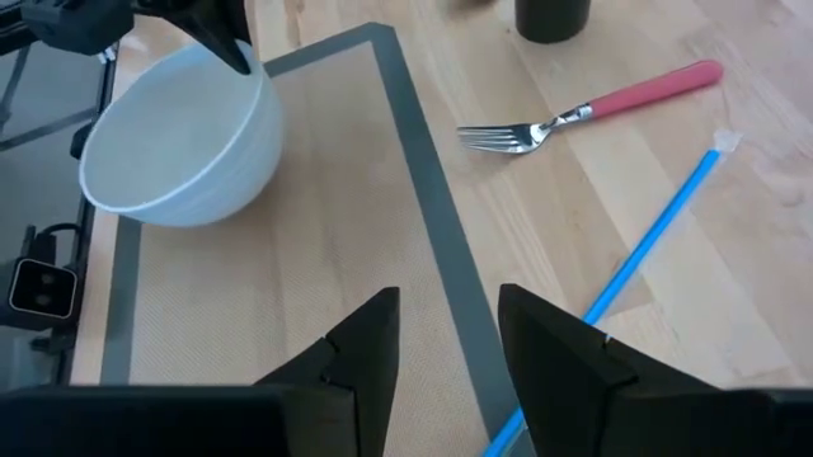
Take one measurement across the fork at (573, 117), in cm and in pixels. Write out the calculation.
Actual span ≈ 18.6 cm
Endpoints: (468, 146), (720, 77)
Apparent span = √((720 - 468)² + (146 - 77)²) = 261 px
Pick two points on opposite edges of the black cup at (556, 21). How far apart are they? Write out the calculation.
Actual span ≈ 5.6 cm
Endpoints: (516, 21), (586, 21)
Apparent span = 586 - 516 = 70 px
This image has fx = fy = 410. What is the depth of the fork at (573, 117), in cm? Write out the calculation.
Distance = focal length × actual span / apparent span = 410 × 18.6 / 261 = 29.2 cm
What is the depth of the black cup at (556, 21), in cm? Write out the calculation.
Distance = focal length × actual span / apparent span = 410 × 5.6 / 70 = 32.8 cm
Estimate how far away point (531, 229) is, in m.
0.283
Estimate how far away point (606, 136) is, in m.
0.298
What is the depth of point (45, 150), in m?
0.458
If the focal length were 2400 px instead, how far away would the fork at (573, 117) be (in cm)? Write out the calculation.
Distance = focal length × actual span / apparent span = 2400 × 18.6 / 261 = 171.0 cm
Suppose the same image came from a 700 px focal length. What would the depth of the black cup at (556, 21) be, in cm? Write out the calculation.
Distance = focal length × actual span / apparent span = 700 × 5.6 / 70 = 56.0 cm
